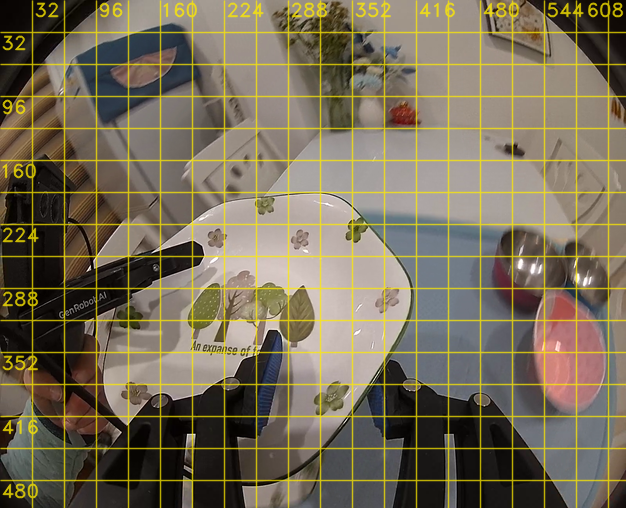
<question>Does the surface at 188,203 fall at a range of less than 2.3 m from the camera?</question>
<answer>Yes.</answer>
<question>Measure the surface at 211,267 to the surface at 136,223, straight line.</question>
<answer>Around 0.369 m.</answer>
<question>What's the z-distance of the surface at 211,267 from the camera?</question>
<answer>Around 0.176 m.</answer>
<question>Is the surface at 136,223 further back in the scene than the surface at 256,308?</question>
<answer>Yes.</answer>
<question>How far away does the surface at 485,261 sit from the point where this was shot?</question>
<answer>Around 0.301 m.</answer>
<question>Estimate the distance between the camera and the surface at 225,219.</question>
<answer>Around 0.176 m.</answer>
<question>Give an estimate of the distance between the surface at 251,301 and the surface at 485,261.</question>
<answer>Around 0.340 m.</answer>
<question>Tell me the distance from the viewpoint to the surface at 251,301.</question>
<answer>Around 0.157 m.</answer>
